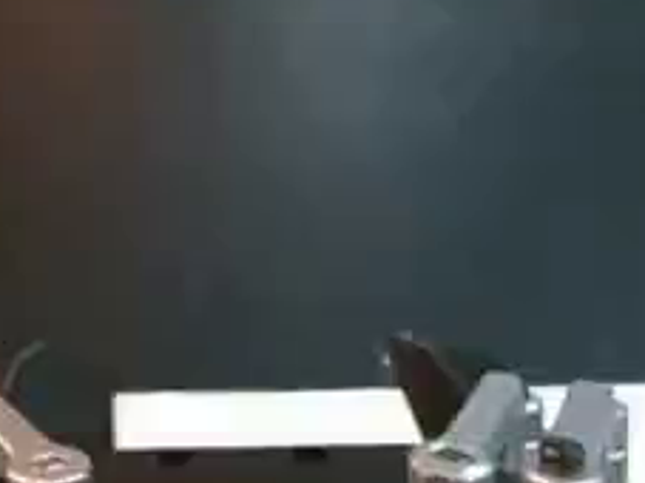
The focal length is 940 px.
Tell me how far it is between the point at (123, 356) and the point at (265, 166). Report lengths in inches. Leave out the unit.
5.3
Not the pixel distance, the real one: how far is the point at (7, 75) from the point at (552, 319) (inches)? Leave out the unit.
11.4
what depth is the point at (200, 404) at
Report lengths in inches. Leave out the unit.
12.5
How far into the scene is the point at (7, 75), counting from the camera (inches)? Leave out the unit.
18.4
Determine whether the point at (123, 356) is located at a distance greater than 24 in from the camera.
no
Tell me the distance between the camera and the point at (566, 4). Report lengths in inches. Leave out the unit.
24.3
Which is closer to the camera if you compare the point at (265, 166) and the point at (339, 296)?
point at (339, 296)
Work out how far the point at (552, 319) is from the camera's viewpoint. Report lengths in inches. Leave out the unit.
14.8
